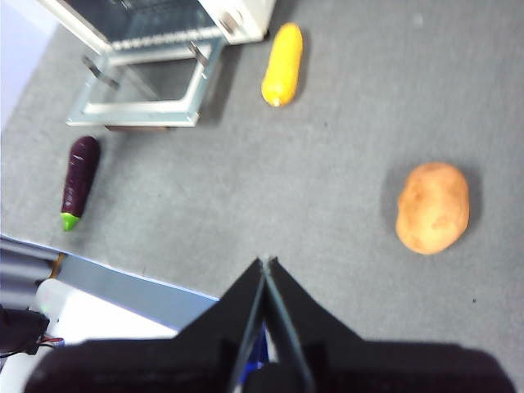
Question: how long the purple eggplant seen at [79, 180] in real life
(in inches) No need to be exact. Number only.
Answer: 7

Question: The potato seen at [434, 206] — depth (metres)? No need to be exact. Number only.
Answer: 0.34

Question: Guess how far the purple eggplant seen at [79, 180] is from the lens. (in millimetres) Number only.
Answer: 625

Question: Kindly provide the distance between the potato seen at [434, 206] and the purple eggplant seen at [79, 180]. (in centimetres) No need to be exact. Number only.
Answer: 55

